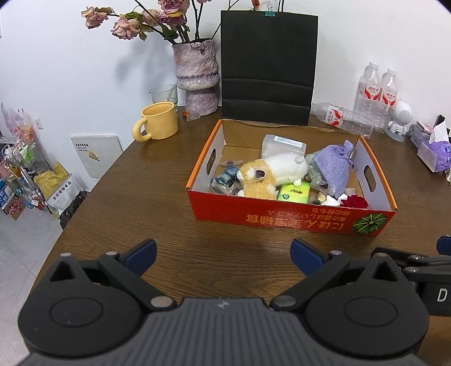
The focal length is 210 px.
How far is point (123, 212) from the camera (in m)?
0.372
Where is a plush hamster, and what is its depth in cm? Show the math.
Pixel: (284, 168)
Opposite edges: (242, 185), (308, 168)
Size in pixels = √((308 - 242)² + (185 - 168)²) = 68 px
Actual size ≈ 11.5 cm
Depth = focal length × actual size / size in pixels = 210 × 11.5 / 68 = 35.5 cm
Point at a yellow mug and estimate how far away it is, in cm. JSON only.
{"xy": [160, 121], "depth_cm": 51.5}
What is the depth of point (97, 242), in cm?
32.2
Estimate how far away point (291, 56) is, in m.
0.441
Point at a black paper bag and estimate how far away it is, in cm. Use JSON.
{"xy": [268, 55], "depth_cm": 45.7}
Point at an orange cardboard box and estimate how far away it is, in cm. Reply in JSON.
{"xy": [234, 140], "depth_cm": 48.3}
